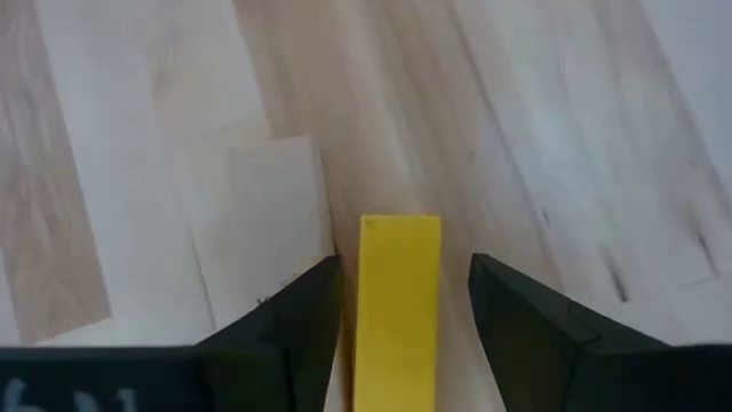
1. Can you tell if the spot at 170,324 is closer to the camera than the yellow bar block at 399,309?
no
2. Estimate the distance that separates the spot at 523,123 and the yellow bar block at 399,309.
about 74 mm
3. what is distance of the spot at 557,283 to the camera
about 120 mm
4. Give me the range from the camera to the spot at 523,123.
about 125 mm
5. At what distance from the camera does the spot at 657,304 appear?
about 114 mm
6. What is the true 3D distance from the spot at 557,283 to the spot at 657,304?
about 30 mm
